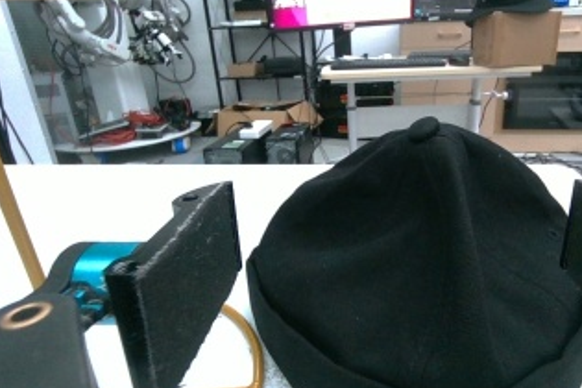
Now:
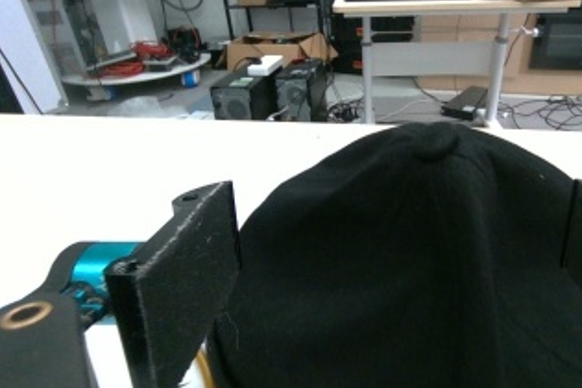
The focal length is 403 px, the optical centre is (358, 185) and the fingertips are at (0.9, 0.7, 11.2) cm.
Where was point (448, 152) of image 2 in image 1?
[433, 134]
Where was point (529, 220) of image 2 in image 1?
[493, 185]
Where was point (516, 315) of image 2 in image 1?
[490, 251]
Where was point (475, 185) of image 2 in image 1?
[453, 152]
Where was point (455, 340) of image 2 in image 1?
[445, 259]
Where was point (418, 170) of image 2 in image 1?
[412, 150]
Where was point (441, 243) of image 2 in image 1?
[431, 195]
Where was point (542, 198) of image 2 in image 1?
[502, 170]
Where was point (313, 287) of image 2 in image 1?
[335, 245]
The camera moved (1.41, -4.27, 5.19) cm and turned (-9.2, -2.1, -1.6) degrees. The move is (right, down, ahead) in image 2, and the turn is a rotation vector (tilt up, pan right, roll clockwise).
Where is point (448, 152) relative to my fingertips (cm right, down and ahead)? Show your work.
In image 1: (433, 134)
Lens distortion: small
With the camera's turn undone = (433, 134) rotated by (9.2, 2.1, 1.6) degrees = (454, 68)
Disparity in y = 68 - 152 = -84 px
Pixels from centre = 68 - 185 = -117 px
Depth = (focal length * move down - pixels from centre * move ahead) / disparity = (403 * (-4.27) - (-117) * 5.19) / (-84) = (-1720.81 - (-607.23)) / (-84) = -1113.58 / (-84) = 13.3 cm
Right of the camera = (x - centre x) * depth / focal length = (448 - 358) * 13.3 / 403 = 3.0 cm
Down from the camera = (y - centre y) * depth / focal length = (152 - 185) * 13.3 / 403 = -1.1 cm
Offset = (right, down, depth) - fingertips = (3.0, -1.1, 13.3) - (0.9, 0.7, 11.2) = (2.1, -1.8, 2.1) cm
Is that point where the fingertips would close? no
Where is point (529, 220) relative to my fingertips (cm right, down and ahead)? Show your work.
In image 1: (493, 185)
Lens distortion: small
With the camera's turn undone = (493, 185) rotated by (9.2, 2.1, 1.6) degrees = (512, 123)
Disparity in y = 123 - 220 = -97 px
Pixels from centre = 123 - 185 = -62 px
Depth = (focal length * move down - pixels from centre * move ahead) / disparity = (403 * (-4.27) - (-62) * 5.19) / (-97) = (-1720.81 - (-321.78)) / (-97) = -1399.03 / (-97) = 14.4 cm
Right of the camera = (x - centre x) * depth / focal length = (529 - 358) * 14.4 / 403 = 6.1 cm
Down from the camera = (y - centre y) * depth / focal length = (220 - 185) * 14.4 / 403 = 1.3 cm
Offset = (right, down, depth) - fingertips = (6.1, 1.3, 14.4) - (0.9, 0.7, 11.2) = (5.2, 0.6, 3.2) cm
Is that point where the fingertips would close? no
